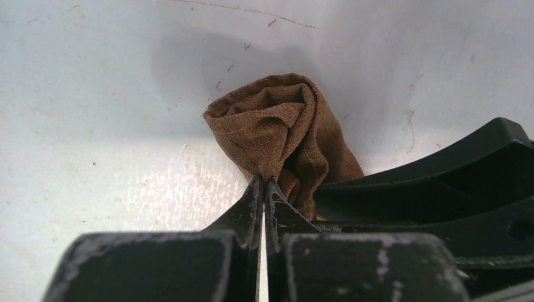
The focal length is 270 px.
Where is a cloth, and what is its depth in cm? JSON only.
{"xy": [273, 124], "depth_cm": 13.6}
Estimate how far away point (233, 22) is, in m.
0.145
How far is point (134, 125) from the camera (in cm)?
14.6
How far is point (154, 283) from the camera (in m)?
0.031
